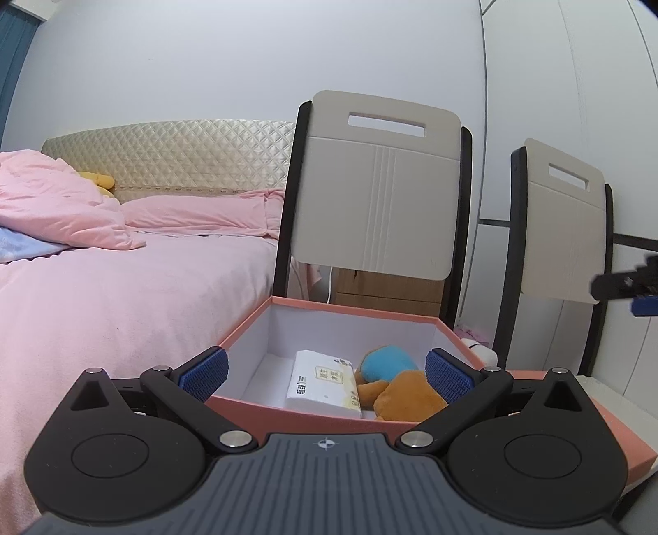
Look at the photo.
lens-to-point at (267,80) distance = 1.26 m.
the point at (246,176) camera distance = 1.26 m.
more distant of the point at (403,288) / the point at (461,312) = The point at (461,312).
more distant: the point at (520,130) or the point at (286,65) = The point at (286,65).
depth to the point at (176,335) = 0.25 m.
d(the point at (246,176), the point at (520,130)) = 1.21 m.
